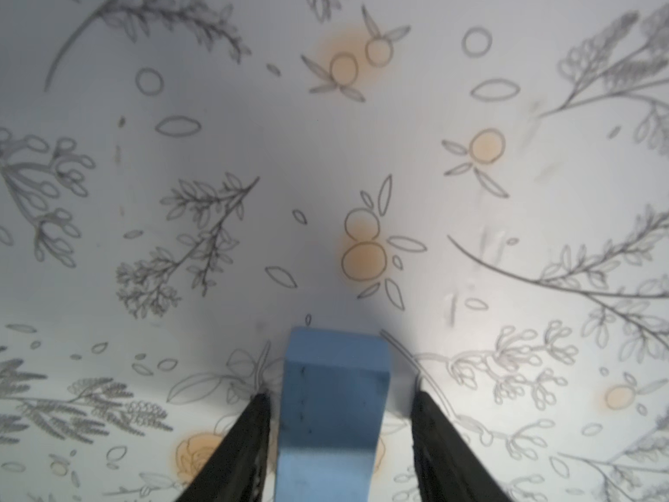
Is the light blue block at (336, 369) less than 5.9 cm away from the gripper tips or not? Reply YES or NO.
YES

